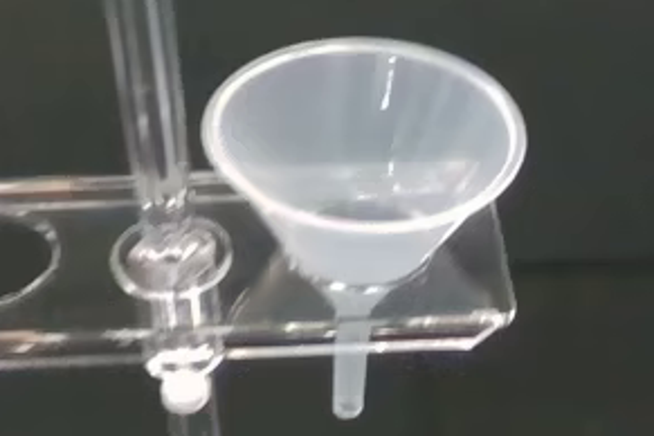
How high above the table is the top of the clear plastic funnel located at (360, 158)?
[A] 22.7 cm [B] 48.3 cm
[A] 22.7 cm
